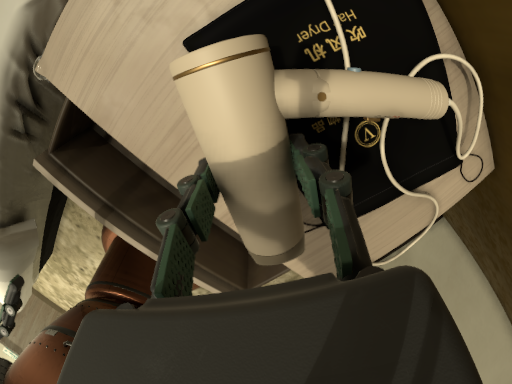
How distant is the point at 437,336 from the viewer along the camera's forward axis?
0.087 ft

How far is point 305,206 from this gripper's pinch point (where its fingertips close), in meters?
0.16

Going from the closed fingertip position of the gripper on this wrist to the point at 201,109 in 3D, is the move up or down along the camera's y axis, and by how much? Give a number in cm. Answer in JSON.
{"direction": "up", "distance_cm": 3.0}

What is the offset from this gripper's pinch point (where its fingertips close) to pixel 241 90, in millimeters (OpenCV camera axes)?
(-6, -38, -52)

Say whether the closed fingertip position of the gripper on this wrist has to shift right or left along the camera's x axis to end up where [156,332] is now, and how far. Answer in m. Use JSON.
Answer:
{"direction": "left", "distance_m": 0.020}

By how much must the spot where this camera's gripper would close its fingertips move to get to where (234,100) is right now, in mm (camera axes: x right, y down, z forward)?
(-10, -33, -50)

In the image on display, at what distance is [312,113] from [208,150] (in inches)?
2.73

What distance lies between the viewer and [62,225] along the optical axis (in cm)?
108.3

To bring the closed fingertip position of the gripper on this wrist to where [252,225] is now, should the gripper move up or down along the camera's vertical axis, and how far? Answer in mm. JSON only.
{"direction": "down", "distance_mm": 39}

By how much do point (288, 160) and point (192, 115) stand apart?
6.7cm

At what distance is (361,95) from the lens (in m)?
0.13

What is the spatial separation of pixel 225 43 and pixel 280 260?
15.9cm

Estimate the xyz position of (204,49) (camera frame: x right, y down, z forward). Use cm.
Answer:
(-2.6, -7.1, 10.4)

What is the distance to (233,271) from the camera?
1.761 ft

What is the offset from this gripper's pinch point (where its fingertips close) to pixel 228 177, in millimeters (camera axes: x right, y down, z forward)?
(-15, 6, -21)

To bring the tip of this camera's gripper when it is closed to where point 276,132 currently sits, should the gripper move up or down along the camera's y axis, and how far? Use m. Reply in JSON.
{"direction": "up", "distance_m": 0.020}

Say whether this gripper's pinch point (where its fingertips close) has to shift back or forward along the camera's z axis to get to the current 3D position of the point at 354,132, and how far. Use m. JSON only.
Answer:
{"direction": "forward", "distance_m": 0.081}

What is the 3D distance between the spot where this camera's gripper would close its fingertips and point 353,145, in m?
0.15

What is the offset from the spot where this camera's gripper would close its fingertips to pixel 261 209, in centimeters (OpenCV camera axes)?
(0.5, 2.7, -1.1)

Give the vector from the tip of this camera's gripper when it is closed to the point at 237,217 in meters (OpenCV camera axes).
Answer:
(-0.012, 0.034, 0.001)
